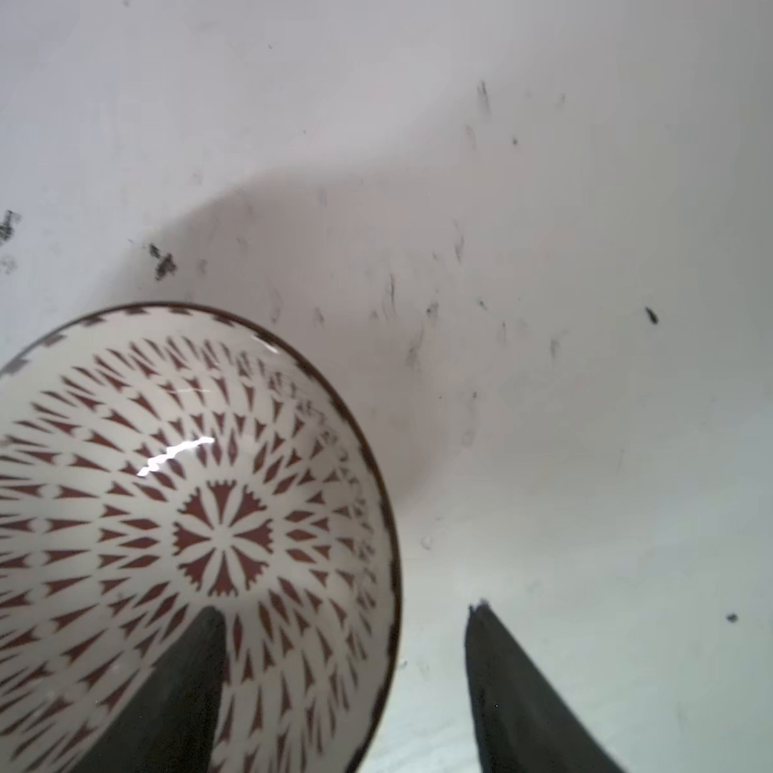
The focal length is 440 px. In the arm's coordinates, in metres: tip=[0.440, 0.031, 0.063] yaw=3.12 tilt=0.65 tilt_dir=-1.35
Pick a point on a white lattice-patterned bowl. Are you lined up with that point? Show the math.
White lattice-patterned bowl: pixel (156, 476)
Where the gripper would land if it went straight down: (367, 570)
Offset right in the image ≈ -0.067 m
Offset up in the image ≈ 0.029 m
Image right, in the arm's axes = (cos(yaw), sin(yaw)) = (cos(3.12), sin(3.12)) = (-1.000, 0.022)
Image up, in the arm's axes = (-sin(yaw), cos(yaw)) = (-0.022, -1.000)
Move = offset right * image right + offset up * image up = -0.067 * (-1.000, 0.022) + 0.029 * (-0.022, -1.000) = (0.066, -0.030) m
Goal = tip + move = (0.440, 0.031) + (0.066, -0.030) = (0.506, 0.001) m
Distance to move = sqrt(0.066^2 + (-0.030)^2) = 0.072 m
Lined up (within 0.02 m)? 0.072 >= 0.02, so no
